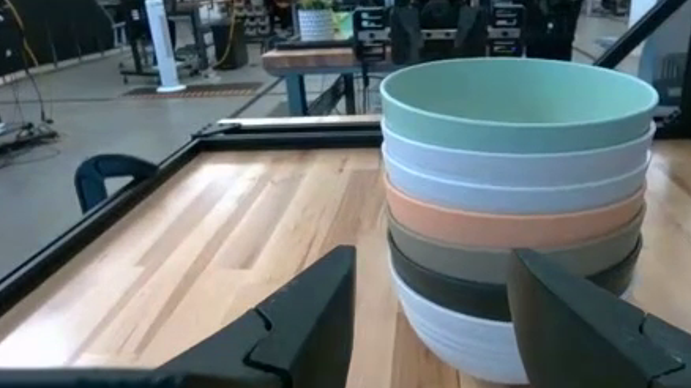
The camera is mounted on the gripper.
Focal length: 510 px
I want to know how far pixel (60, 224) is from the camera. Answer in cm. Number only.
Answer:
279.1
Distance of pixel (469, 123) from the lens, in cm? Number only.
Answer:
22.2
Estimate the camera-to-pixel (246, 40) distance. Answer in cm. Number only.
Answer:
608.5
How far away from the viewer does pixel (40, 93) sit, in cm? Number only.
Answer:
528.5
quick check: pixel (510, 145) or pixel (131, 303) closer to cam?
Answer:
pixel (510, 145)
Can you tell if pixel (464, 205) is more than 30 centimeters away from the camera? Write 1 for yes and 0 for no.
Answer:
0
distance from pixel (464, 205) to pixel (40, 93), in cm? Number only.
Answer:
597.5
